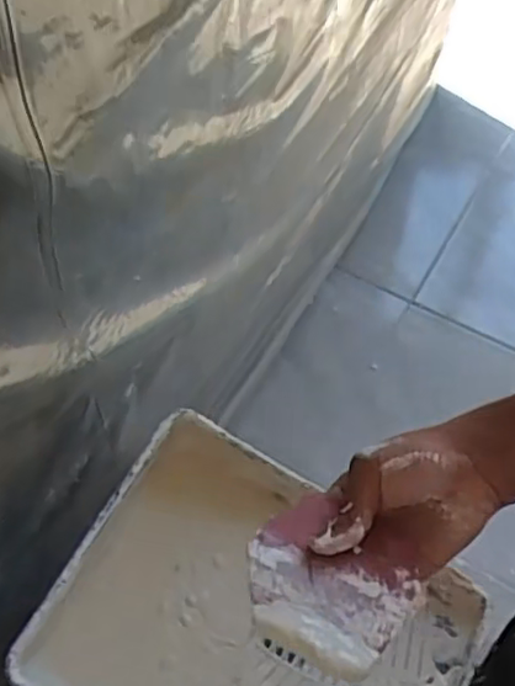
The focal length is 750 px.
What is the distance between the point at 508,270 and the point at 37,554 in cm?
106.7

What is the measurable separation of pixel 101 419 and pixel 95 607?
0.18 meters

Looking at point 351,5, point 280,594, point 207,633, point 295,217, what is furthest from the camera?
point 295,217

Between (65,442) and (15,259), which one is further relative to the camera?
(65,442)

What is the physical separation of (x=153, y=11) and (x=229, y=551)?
0.47 m

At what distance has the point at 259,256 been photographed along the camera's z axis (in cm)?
96.4

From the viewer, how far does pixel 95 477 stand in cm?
78.5

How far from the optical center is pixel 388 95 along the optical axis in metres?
1.26

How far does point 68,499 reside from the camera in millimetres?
746

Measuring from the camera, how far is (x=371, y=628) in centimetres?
42.4

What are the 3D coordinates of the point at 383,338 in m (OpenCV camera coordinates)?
(0.231, -0.010, 1.371)

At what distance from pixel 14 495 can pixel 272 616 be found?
305 millimetres

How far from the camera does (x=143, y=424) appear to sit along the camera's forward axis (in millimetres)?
823

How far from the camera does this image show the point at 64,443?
2.277 feet

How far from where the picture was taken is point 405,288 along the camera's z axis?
1.42 meters

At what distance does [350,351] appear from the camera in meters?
1.35

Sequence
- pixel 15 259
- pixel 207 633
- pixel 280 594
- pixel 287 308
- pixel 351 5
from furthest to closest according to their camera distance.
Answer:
pixel 287 308 → pixel 351 5 → pixel 207 633 → pixel 15 259 → pixel 280 594

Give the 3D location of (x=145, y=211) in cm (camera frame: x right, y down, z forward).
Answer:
(-9.4, -11.1, 62.4)

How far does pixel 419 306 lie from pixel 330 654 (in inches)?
41.77

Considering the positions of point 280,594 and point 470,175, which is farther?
point 470,175

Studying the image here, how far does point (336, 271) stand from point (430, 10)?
1.588ft

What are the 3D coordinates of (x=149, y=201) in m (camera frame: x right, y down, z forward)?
(-0.090, -0.118, 0.618)
